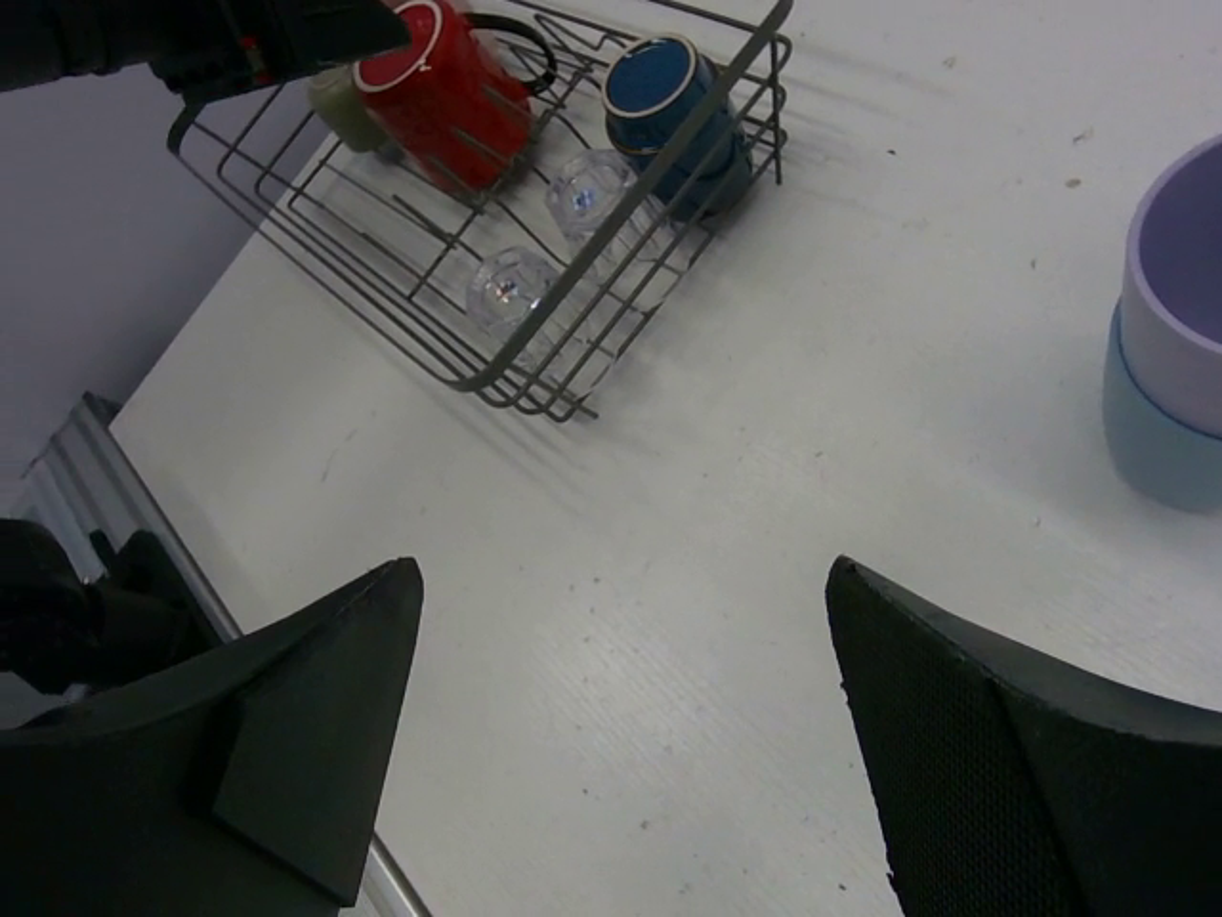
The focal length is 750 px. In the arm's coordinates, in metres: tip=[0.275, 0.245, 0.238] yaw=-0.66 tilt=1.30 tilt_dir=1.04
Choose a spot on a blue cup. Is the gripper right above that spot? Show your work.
Blue cup: pixel (659, 77)
Spot straight below the gripper: (833, 682)
Gap right in the picture ~ -0.034 m
Gap up in the picture ~ 0.272 m
Picture right, in the arm's axes = (cos(yaw), sin(yaw)) = (cos(-0.66), sin(-0.66)) = (0.790, -0.613)
Picture up, in the arm's axes = (-sin(yaw), cos(yaw)) = (0.613, 0.790)
Move = gap right * picture right + gap up * picture up = -0.034 * (0.790, -0.613) + 0.272 * (0.613, 0.790) = (0.140, 0.236) m
Target = tip + move = (0.275, 0.245) + (0.140, 0.236) = (0.415, 0.481) m
Length of the move = sqrt(0.140**2 + 0.236**2) = 0.274 m
Lined up (within 0.02 m)? 0.274 >= 0.02, so no
